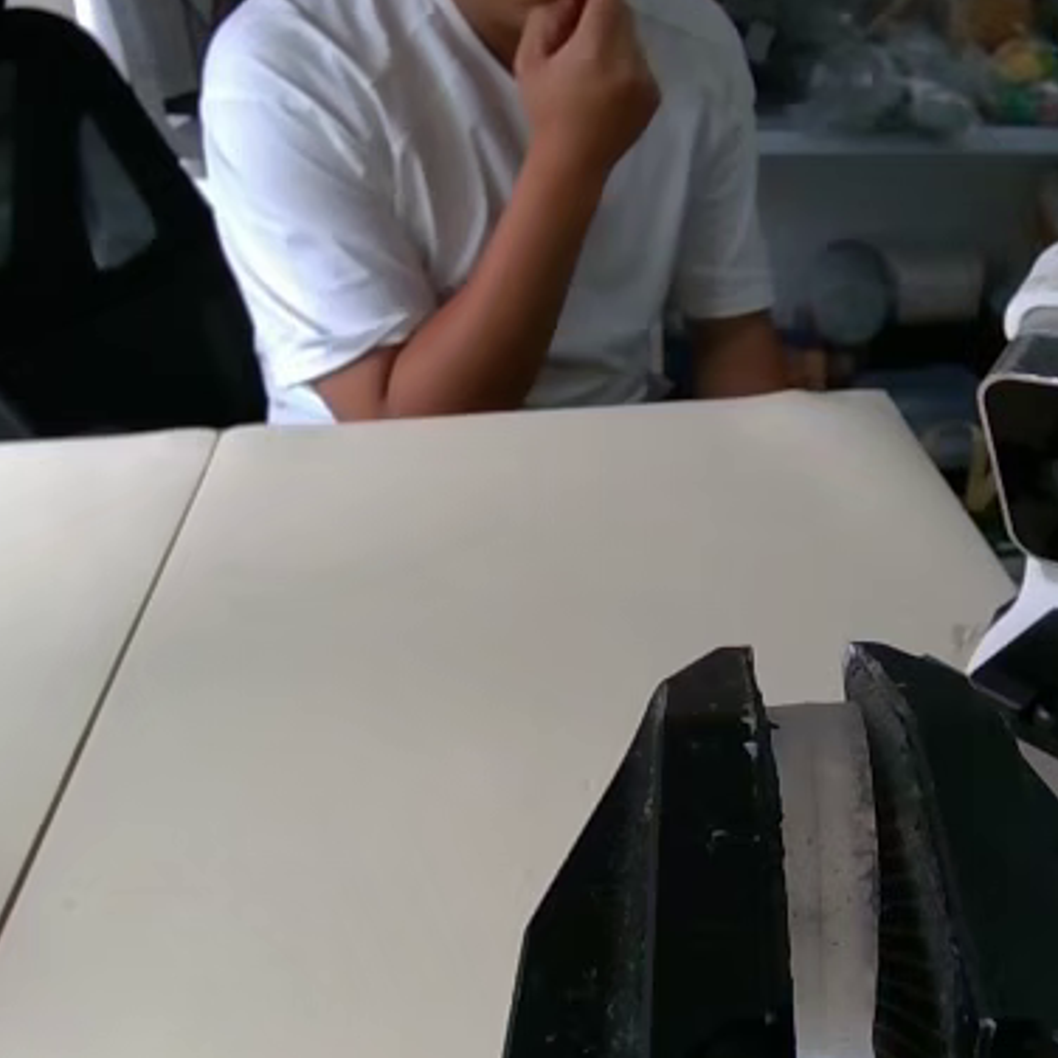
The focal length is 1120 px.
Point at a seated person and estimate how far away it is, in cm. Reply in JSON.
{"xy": [482, 175], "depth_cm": 81.2}
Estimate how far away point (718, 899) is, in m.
0.066
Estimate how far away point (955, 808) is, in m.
0.072
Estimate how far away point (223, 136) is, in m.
0.771
